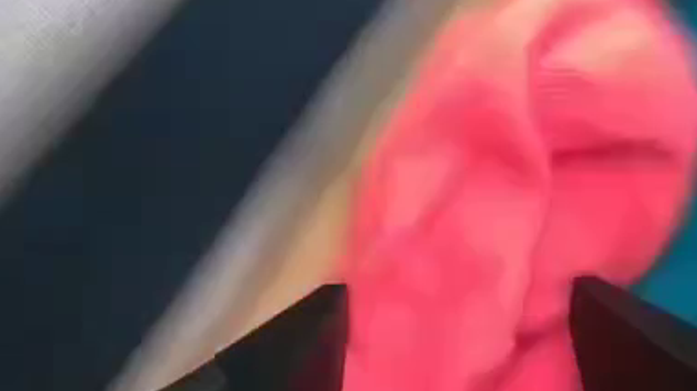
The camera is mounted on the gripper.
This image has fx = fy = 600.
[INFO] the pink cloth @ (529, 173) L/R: right
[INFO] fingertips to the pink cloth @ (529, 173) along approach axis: 1 centimetre
